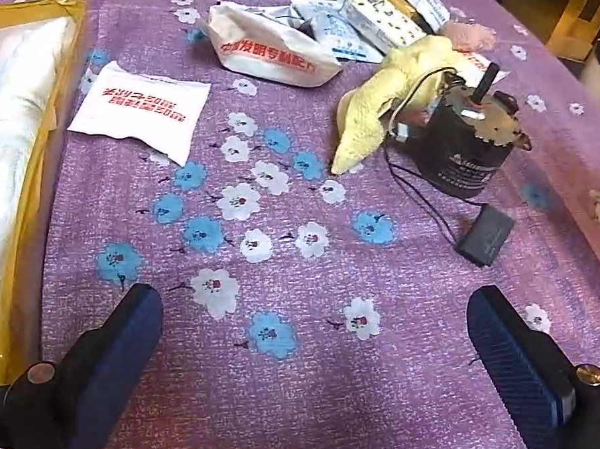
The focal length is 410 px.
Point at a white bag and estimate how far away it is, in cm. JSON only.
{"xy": [274, 47], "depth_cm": 27.4}
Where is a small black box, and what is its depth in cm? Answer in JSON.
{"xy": [484, 237], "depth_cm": 22.4}
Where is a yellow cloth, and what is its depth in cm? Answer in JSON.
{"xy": [387, 97], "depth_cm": 25.4}
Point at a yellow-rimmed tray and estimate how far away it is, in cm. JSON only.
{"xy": [15, 180], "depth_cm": 15.5}
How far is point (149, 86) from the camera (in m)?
0.252
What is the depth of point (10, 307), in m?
0.111
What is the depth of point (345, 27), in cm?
34.7
